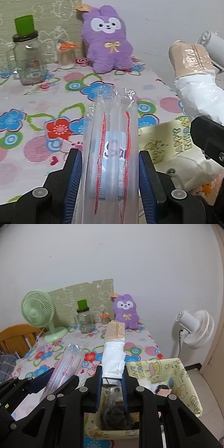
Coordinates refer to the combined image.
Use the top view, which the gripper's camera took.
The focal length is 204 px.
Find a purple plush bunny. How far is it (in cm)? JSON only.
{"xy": [107, 40], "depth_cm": 55.6}
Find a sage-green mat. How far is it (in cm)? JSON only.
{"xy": [26, 10], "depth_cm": 55.5}
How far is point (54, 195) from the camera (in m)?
0.075
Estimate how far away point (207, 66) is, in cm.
13.7
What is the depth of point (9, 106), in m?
0.458
